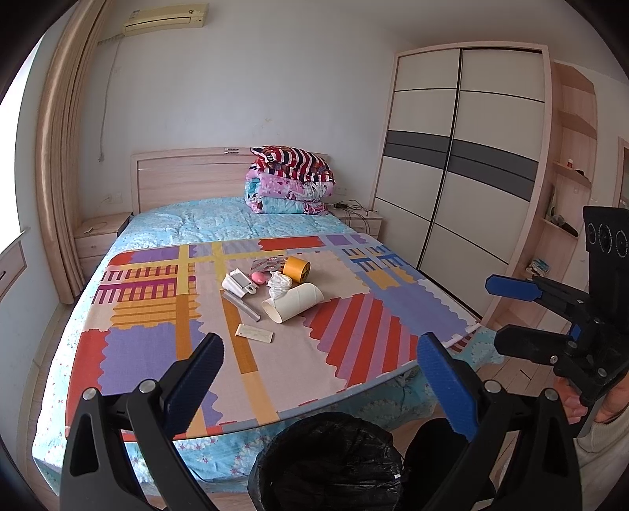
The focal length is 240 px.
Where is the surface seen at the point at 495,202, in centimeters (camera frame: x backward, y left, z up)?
(-142.5, -130.9, 50.4)

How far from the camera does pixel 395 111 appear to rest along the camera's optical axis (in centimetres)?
208.5

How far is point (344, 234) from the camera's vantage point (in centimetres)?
77.1

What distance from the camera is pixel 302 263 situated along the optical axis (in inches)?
19.06

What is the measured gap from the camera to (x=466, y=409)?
0.204ft

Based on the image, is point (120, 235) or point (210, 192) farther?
point (210, 192)

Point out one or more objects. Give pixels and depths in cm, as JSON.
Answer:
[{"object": "flat pale card", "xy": [254, 334], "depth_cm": 35.6}, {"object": "multicoloured patterned mat", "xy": [157, 354], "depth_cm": 27.8}, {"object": "white cardboard tube", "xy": [295, 303], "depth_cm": 40.3}, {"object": "black-bagged round trash bin", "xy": [330, 464], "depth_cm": 37.6}, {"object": "grey flat strip", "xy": [242, 307], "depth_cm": 40.3}, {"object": "crumpled white tissue", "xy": [280, 284], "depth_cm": 45.6}]

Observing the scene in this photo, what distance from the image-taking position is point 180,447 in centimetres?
35.0

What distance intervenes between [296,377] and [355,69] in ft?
8.48

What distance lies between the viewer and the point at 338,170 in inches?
89.82

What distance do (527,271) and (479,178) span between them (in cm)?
86.5

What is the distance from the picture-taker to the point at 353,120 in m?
2.07

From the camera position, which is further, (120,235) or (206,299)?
(120,235)

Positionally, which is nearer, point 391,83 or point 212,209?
point 212,209

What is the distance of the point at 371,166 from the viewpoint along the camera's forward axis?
94.99 inches

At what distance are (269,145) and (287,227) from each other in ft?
2.56

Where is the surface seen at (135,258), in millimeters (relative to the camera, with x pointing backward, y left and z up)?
(-464, 455, 27)

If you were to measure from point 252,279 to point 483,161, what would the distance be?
191.6cm
